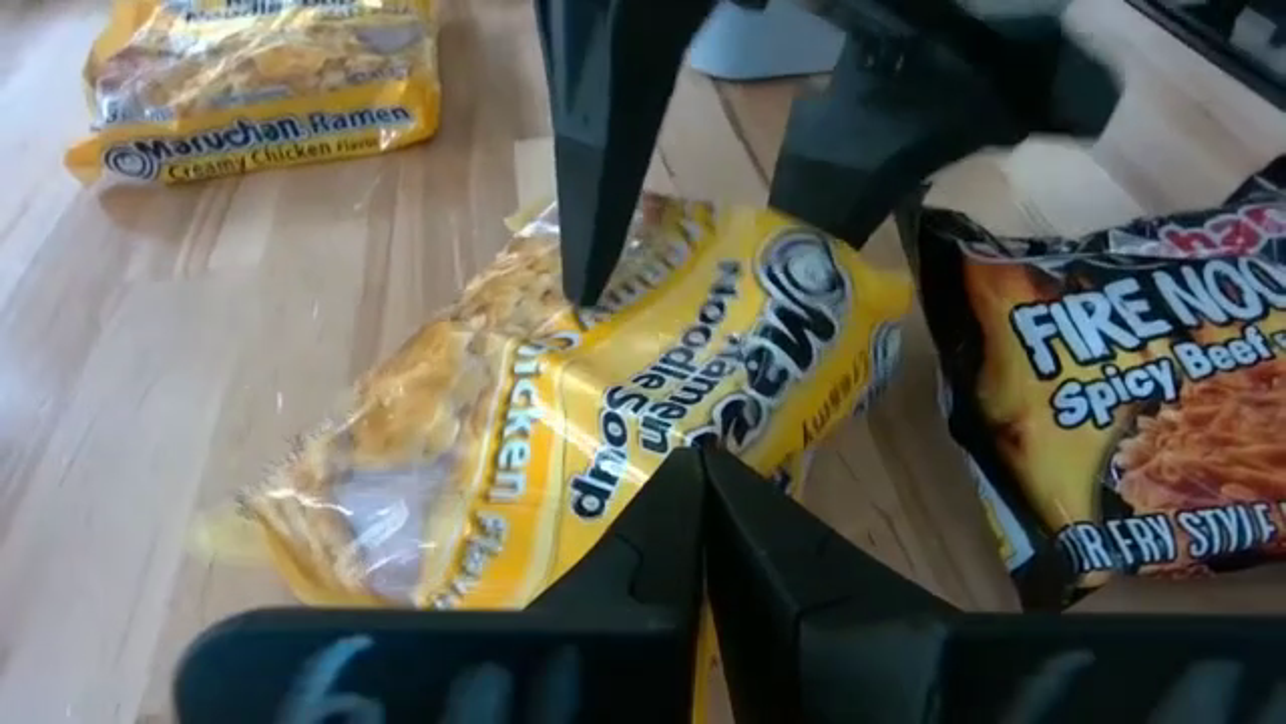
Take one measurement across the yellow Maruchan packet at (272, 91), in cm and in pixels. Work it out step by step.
Actual size ≈ 12.4 cm
Endpoints: (87, 91), (439, 91)
Apparent size = 439 − 87 = 352 px
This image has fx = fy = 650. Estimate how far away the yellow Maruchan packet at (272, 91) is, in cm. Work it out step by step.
Distance from the camera = focal length × actual size / apparent size = 650 × 12.4 / 352 = 22.9 cm
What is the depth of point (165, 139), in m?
0.23
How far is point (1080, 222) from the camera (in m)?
0.23
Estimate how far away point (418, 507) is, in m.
0.12
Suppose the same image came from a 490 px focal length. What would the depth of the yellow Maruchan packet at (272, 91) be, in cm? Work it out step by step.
Distance from the camera = focal length × actual size / apparent size = 490 × 12.4 / 352 = 17.3 cm
